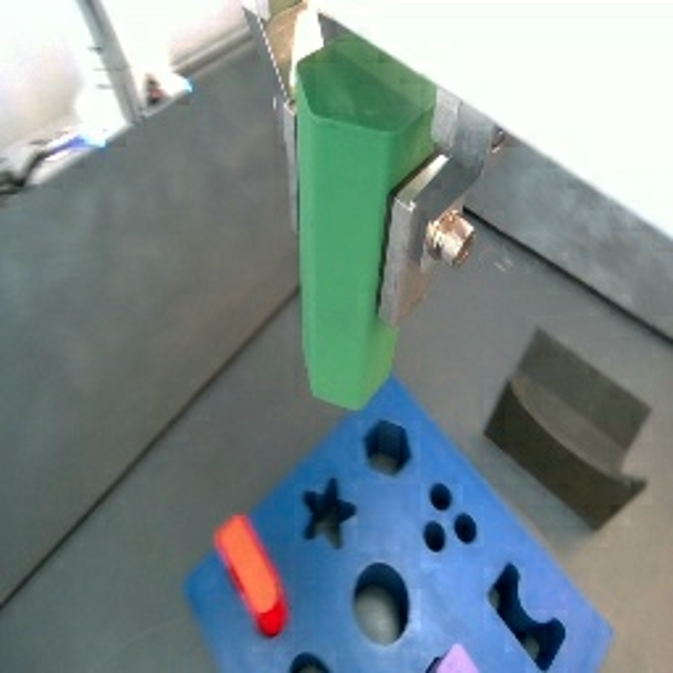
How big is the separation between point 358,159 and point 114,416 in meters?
0.360

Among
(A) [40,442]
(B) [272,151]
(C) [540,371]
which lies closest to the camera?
(A) [40,442]

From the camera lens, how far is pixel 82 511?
0.380 m

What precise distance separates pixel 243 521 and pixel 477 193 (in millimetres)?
472

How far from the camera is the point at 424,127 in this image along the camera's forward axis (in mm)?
125

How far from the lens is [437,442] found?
1.208 ft

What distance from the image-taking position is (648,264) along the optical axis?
0.486 m

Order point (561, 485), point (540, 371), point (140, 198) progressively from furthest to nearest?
point (540, 371), point (140, 198), point (561, 485)

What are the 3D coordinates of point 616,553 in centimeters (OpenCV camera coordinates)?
(26.1, 14.6, 37.0)

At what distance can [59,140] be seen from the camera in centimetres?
57.7

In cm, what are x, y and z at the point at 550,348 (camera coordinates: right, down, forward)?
(24.0, 0.7, 44.1)

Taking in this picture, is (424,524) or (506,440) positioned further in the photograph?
(506,440)

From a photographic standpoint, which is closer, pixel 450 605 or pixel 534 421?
pixel 450 605

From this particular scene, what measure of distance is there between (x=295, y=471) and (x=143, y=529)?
0.506 feet

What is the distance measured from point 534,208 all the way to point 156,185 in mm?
469

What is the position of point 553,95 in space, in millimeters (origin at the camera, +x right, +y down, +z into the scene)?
(38, -31, 70)

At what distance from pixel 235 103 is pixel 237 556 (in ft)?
1.218

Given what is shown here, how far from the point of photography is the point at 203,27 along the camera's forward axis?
895mm

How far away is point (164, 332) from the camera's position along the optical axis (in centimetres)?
42.5

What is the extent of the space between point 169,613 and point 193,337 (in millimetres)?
201

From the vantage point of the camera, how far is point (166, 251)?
427 millimetres

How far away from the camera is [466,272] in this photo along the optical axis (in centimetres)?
53.9

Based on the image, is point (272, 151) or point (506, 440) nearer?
point (506, 440)
